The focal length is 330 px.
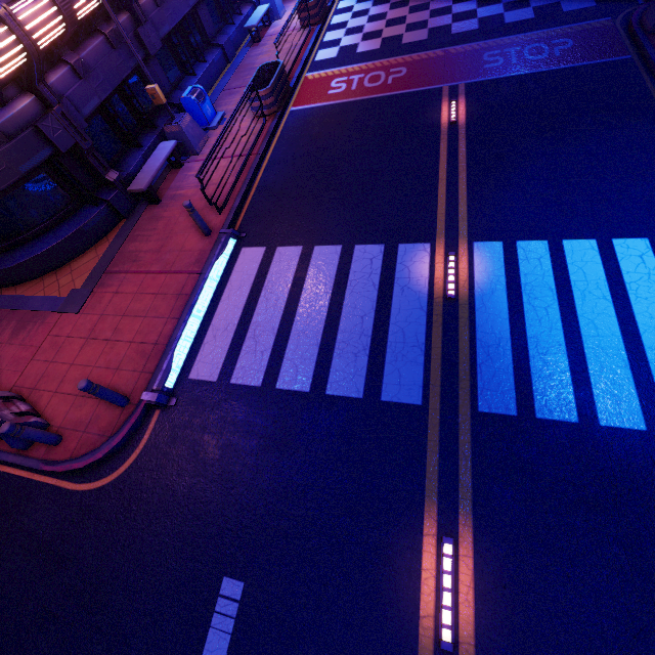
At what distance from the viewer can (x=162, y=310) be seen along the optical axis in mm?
8062

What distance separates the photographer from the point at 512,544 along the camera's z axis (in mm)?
4461

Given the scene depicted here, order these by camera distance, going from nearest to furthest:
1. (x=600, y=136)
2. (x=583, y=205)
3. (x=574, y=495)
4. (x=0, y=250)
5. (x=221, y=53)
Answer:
(x=574, y=495) → (x=583, y=205) → (x=600, y=136) → (x=0, y=250) → (x=221, y=53)

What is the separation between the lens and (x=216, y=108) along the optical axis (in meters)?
13.3

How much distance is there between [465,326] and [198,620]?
6427 millimetres

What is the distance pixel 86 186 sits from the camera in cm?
984

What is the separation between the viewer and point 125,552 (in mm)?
5562

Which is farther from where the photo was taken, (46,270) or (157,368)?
(46,270)

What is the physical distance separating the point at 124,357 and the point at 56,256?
4.94 meters

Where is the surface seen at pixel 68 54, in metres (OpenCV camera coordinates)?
(-7.04, -7.40, 8.88)

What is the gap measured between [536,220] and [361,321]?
4429mm

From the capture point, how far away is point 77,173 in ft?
31.3

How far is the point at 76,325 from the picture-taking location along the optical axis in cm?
850

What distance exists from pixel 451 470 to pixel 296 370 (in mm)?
3252

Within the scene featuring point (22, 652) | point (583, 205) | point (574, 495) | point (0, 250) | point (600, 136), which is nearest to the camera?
point (574, 495)

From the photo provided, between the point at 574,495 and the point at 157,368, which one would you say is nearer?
the point at 574,495

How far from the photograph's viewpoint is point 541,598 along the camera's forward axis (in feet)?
13.6

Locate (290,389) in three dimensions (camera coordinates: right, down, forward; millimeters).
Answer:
(-730, 1210, 6402)

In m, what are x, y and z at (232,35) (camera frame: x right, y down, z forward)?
(-4.56, -14.08, 15.78)

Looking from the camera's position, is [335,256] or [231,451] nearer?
[231,451]

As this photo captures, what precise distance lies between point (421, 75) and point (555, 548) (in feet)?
44.6

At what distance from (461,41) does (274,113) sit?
7256 millimetres

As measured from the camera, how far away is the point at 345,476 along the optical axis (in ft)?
17.6
